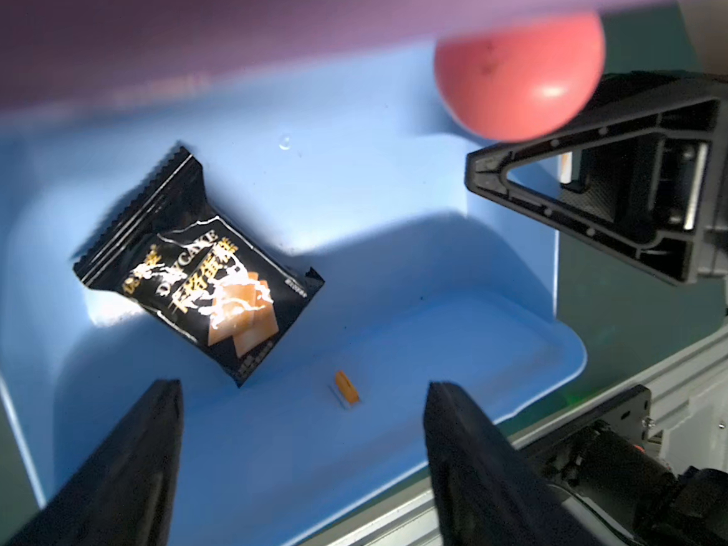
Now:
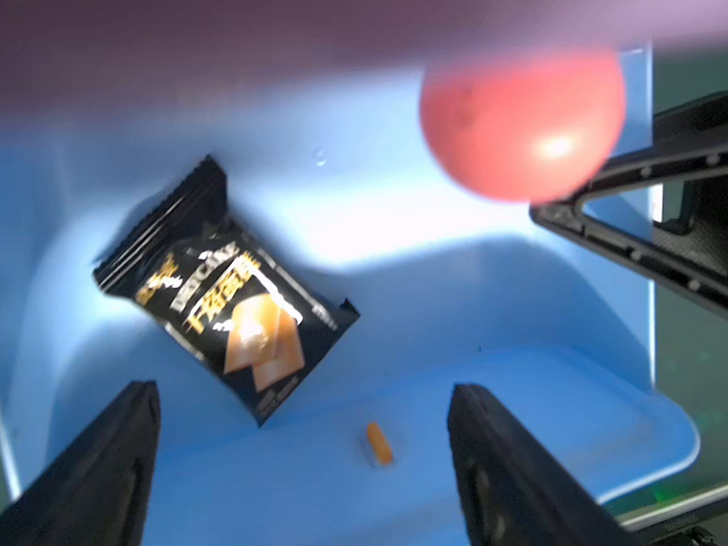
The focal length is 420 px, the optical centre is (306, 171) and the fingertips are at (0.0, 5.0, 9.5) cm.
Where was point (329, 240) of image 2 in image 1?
[297, 219]
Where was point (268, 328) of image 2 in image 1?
[246, 302]
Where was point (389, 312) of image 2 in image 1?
[350, 278]
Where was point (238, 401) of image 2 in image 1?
[221, 368]
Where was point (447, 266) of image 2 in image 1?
[398, 239]
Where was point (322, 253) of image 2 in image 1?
[291, 232]
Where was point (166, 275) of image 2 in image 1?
[151, 264]
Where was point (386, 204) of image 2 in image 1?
[347, 176]
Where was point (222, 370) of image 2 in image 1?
[207, 343]
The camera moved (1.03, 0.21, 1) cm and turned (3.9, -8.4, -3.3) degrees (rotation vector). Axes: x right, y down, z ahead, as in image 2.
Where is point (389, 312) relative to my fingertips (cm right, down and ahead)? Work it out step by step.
Match in image 1: (350, 278)
Lens distortion: small
Without the rotation = (350, 278) rotated by (-3.9, 8.4, 3.3) degrees = (408, 317)
Parallax in x = 408 - 389 = 19 px
Pixels from centre = 408 - 306 = 102 px
Depth = (focal length × move right - pixels from centre × move ahead) / parallax = (420 × 1.03 - 102 × 1) / 19 = (432.6 - 102) / 19 = 330.6 / 19 = 17.4 cm
Right of the camera ≈ 3.4 cm
Down from the camera ≈ 5.5 cm
Offset = (right, down, depth) - fingertips = (3.4, 5.5, 17.4) - (0.0, 5.0, 9.5) = (3.4, 0.5, 7.9) cm
Between the fingers? no
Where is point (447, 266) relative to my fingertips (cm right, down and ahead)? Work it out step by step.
Match in image 1: (398, 239)
Lens distortion: small
Without the rotation = (398, 239) rotated by (-3.9, 8.4, 3.3) degrees = (462, 280)
Parallax in x = 462 - 447 = 15 px
Pixels from centre = 462 - 306 = 156 px
Depth = (focal length × move right - pixels from centre × move ahead) / parallax = (420 × 1.03 - 156 × 1) / 15 = (432.6 - 156) / 15 = 276.6 / 15 = 18.4 cm
Right of the camera ≈ 6.2 cm
Down from the camera ≈ 3.9 cm
Offset = (right, down, depth) - fingertips = (6.2, 3.9, 18.4) - (0.0, 5.0, 9.5) = (6.2, -1.1, 8.9) cm
Between the fingers? no
